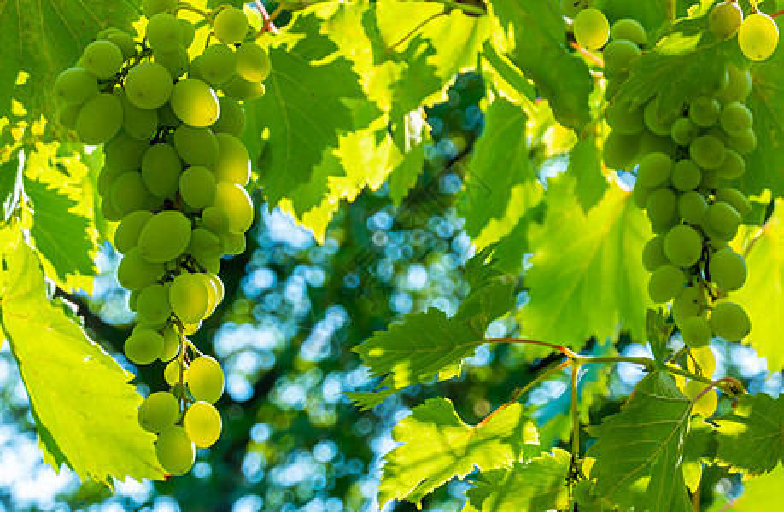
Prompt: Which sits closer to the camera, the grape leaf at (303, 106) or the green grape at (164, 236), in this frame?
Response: The green grape, I think.

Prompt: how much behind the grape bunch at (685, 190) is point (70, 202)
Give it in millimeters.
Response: Point (70, 202) sits 209 millimeters further back.

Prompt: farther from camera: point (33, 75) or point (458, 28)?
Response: Point (458, 28) is further away.

